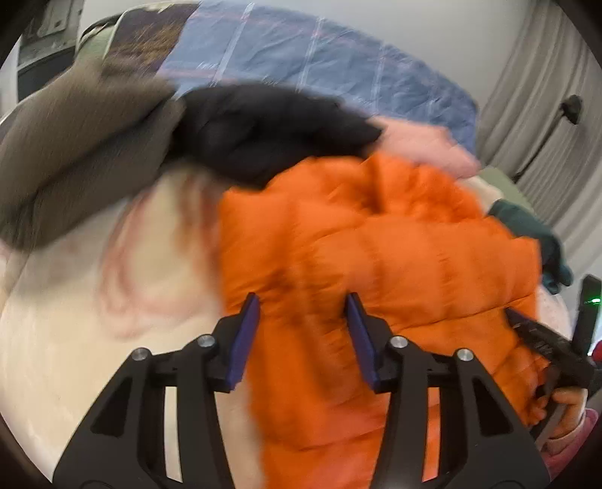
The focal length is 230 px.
How far from the camera would you say point (x=385, y=273) is? Reply in plain English.
Depth: 12.5 cm.
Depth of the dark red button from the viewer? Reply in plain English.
I don't see a dark red button.
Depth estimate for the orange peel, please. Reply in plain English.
No orange peel in view, so I can't say.
